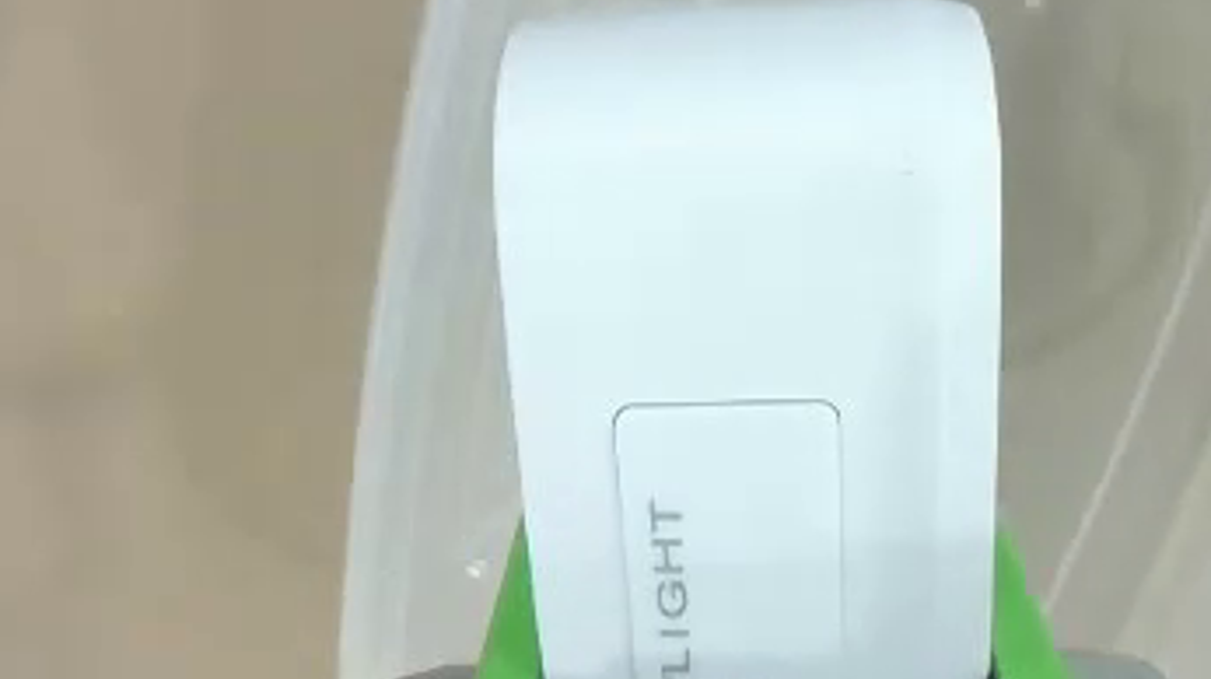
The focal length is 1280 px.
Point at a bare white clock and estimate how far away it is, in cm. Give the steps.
Position in the image: (754, 519)
Edge pixels: (525, 508), (994, 492)
Apparent size = sqrt((994 - 525)**2 + (508 - 492)**2) = 469 px
True size ~ 4.4 cm
Depth = focal length * true size / apparent size = 1280 * 4.4 / 469 = 12.0 cm
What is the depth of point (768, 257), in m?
0.110
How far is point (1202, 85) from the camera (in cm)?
29.6
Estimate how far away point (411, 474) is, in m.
0.247
